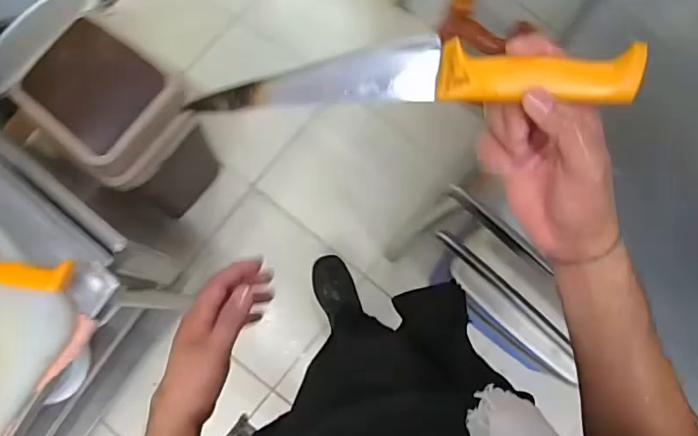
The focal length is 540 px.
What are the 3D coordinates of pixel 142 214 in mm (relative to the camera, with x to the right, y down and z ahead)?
(-575, -22, 1429)

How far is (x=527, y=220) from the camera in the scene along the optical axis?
1.231 ft

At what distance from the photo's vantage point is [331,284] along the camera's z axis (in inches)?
55.58

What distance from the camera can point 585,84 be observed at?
0.305 m

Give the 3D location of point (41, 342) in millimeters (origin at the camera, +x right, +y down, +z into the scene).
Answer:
(-356, 136, 539)

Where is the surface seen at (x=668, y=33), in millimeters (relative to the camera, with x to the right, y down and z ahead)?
(658, -403, 915)

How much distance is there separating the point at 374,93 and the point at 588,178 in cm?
14.7

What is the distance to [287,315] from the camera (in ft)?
4.699

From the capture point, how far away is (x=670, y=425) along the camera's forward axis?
0.338 metres

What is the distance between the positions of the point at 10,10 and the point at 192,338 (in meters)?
0.924

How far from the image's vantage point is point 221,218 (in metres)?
1.480

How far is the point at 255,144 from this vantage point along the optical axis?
4.859 feet

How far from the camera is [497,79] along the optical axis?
1.037ft

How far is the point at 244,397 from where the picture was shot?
1.385 m
